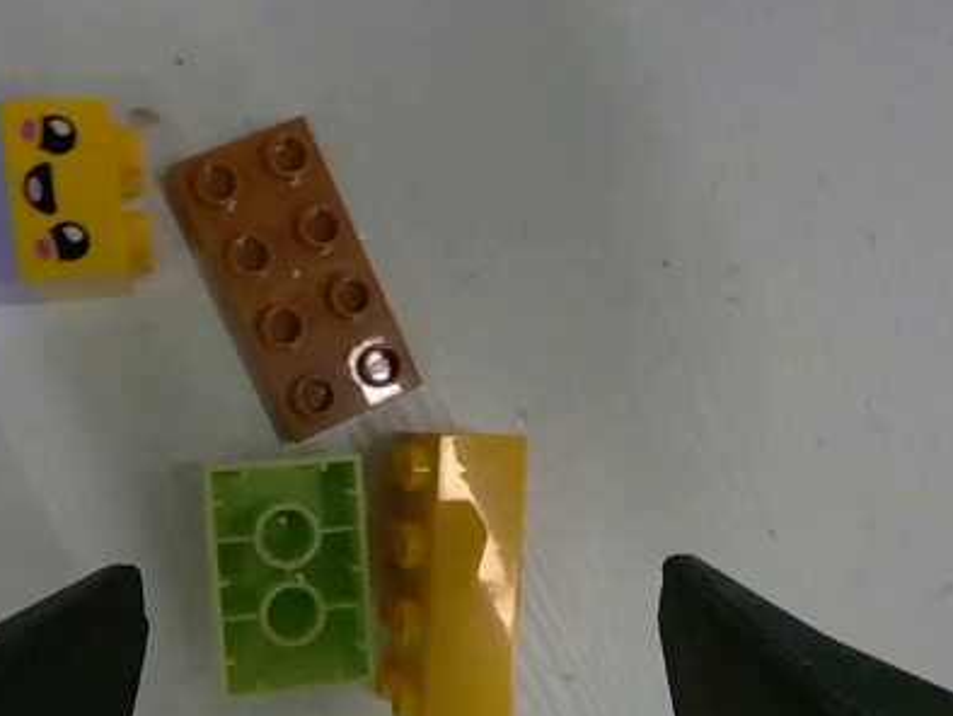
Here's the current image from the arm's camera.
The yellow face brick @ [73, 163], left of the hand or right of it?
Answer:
left
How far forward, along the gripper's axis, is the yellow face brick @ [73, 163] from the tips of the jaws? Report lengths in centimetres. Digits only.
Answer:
7
